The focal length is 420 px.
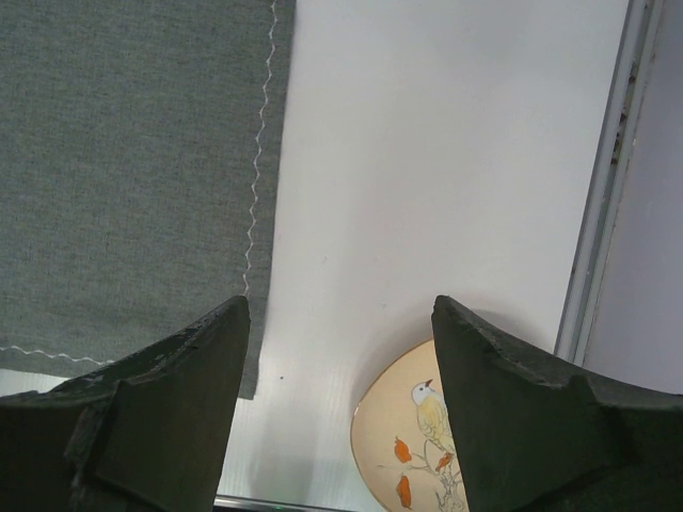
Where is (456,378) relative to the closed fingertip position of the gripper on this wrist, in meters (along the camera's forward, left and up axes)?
(-0.030, -0.034, -0.018)

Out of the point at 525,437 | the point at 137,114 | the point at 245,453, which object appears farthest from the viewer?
the point at 245,453

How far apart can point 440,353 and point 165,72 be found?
36.1cm

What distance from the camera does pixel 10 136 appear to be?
37.0cm

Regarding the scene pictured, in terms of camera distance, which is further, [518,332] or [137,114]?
[518,332]

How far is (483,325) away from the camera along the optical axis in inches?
4.43

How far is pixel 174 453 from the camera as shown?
0.272ft

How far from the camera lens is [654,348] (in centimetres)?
36.1

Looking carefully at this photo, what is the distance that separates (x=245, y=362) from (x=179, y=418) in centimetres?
33.1

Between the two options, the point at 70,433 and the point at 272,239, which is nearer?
the point at 70,433

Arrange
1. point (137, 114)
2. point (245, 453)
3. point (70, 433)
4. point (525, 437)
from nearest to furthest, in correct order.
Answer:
point (70, 433)
point (525, 437)
point (137, 114)
point (245, 453)

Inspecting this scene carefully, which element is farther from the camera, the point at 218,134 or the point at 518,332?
the point at 518,332

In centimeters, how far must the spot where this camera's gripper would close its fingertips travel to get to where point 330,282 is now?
25.2

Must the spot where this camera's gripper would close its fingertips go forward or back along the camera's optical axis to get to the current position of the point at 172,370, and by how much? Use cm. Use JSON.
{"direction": "back", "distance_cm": 6.6}

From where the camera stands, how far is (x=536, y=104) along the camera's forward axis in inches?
15.45

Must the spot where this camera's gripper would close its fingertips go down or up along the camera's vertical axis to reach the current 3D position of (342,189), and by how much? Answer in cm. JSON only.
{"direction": "up", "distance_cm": 7.9}

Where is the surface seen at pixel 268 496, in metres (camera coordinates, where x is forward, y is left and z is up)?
(0.423, 0.078, -0.246)

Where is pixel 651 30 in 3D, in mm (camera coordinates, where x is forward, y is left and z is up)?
(397, -294, 216)

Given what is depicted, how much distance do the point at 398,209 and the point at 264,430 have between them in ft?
0.838

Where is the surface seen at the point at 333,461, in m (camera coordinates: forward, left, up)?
(0.422, 0.012, -0.209)

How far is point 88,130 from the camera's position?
0.373 meters

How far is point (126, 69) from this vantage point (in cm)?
36.9

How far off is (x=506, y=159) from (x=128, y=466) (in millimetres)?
401

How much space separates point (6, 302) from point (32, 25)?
0.822 feet

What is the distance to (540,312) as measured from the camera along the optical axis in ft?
1.365

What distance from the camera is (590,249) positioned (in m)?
0.413

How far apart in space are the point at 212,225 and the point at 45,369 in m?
0.215
